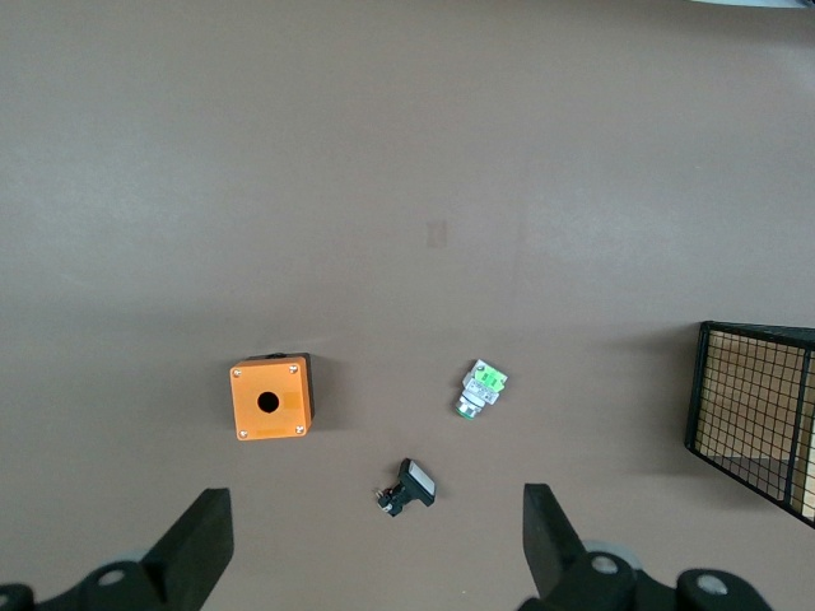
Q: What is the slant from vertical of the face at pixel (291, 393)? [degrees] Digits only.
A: 89
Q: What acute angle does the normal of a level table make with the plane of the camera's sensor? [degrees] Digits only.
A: 84
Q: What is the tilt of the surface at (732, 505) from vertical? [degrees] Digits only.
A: 90
